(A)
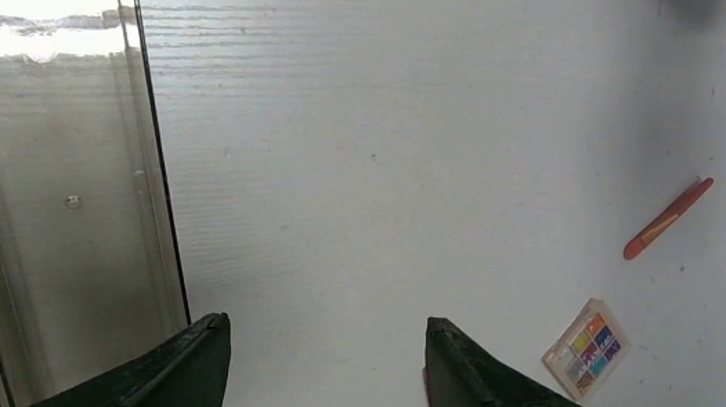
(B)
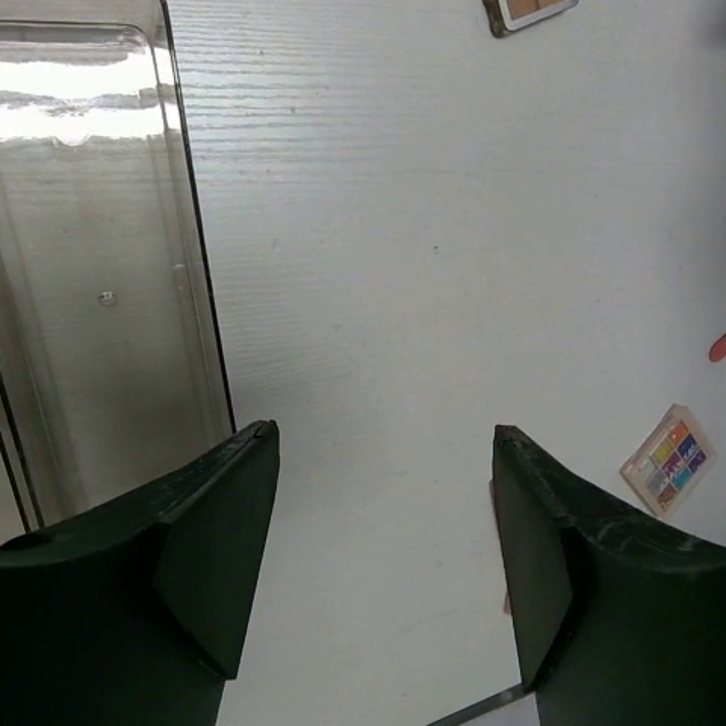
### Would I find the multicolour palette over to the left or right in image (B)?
right

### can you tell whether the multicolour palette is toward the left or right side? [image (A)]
right

